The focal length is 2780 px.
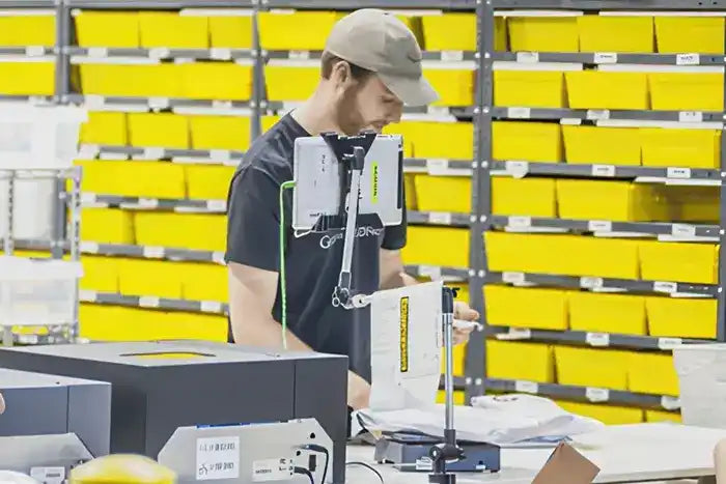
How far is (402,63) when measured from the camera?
6.84 m

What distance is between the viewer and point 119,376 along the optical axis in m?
4.86

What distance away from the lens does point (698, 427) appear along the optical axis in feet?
26.0

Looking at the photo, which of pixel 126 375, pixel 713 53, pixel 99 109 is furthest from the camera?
pixel 99 109

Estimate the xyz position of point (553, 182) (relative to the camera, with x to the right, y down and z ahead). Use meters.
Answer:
(0.90, -0.28, 13.21)

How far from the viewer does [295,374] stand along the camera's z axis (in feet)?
16.9

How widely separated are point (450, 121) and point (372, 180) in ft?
24.2

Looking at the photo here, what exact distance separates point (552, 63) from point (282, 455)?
331 inches

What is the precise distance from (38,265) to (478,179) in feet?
7.08

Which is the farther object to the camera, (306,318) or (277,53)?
(277,53)

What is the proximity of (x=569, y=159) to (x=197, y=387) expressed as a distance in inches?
332

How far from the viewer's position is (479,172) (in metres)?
13.5

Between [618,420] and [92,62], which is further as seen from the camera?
[92,62]

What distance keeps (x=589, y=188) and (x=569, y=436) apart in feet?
20.5

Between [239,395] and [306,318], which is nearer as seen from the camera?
[239,395]

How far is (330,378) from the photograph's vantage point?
525 cm

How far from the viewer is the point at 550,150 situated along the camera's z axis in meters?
13.2

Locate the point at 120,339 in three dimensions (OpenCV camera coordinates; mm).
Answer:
(-1313, 529, 15086)

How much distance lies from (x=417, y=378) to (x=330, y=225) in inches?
17.1

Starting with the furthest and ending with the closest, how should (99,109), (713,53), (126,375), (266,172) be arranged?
1. (99,109)
2. (713,53)
3. (266,172)
4. (126,375)

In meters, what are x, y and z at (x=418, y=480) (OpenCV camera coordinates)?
(0.12, 0.51, 5.93)

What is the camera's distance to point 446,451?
5.72m

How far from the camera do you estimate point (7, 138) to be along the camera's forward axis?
527 inches
